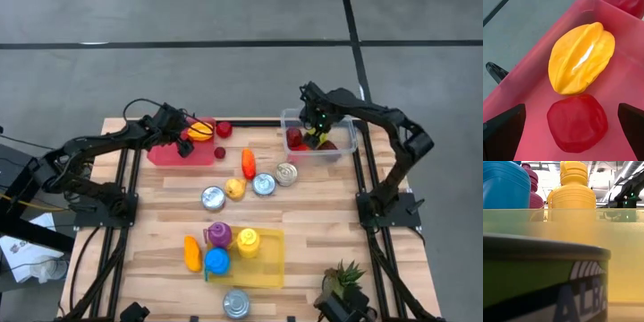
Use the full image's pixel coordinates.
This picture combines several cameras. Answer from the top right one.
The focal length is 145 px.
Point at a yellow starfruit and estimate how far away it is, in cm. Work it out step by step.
Position in the image: (581, 57)
Edge pixels: (551, 84), (605, 30)
Apparent span = sqrt((605 - 551)^2 + (84 - 30)^2) = 76 px
Actual span ≈ 9.3 cm
Depth = focal length * actual span / apparent span = 145 * 9.3 / 76 = 17.7 cm
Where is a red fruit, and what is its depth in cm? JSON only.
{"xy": [577, 121], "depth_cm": 13.8}
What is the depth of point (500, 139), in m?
0.068
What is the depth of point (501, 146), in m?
0.069
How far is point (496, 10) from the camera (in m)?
1.525
